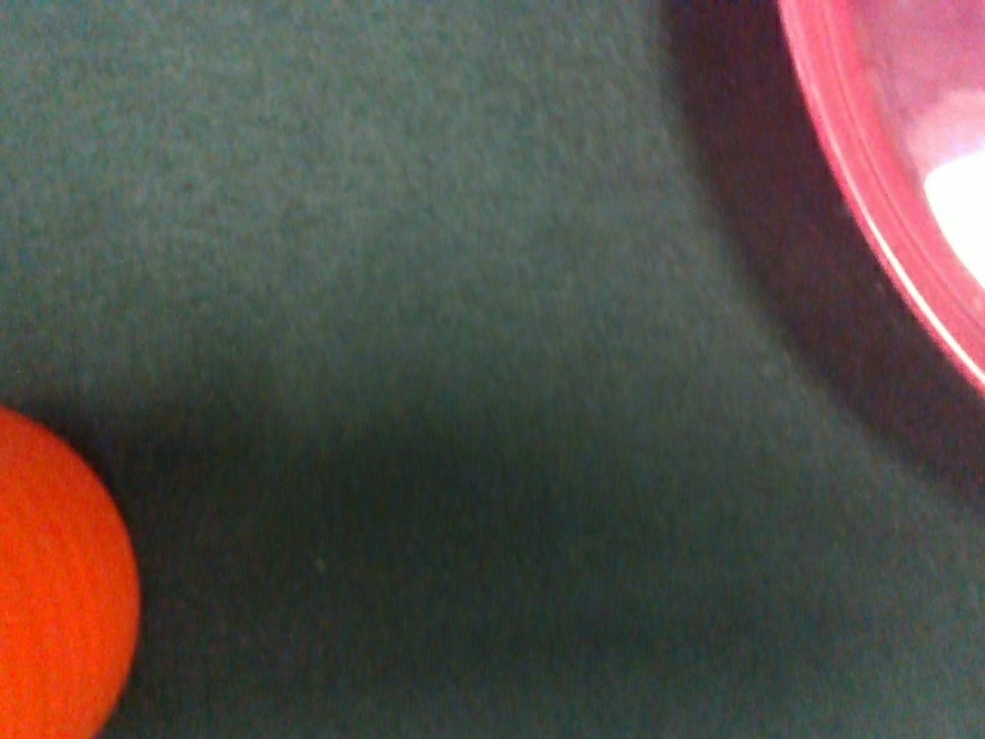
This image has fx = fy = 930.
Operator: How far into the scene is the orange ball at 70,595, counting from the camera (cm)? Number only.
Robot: 11.2
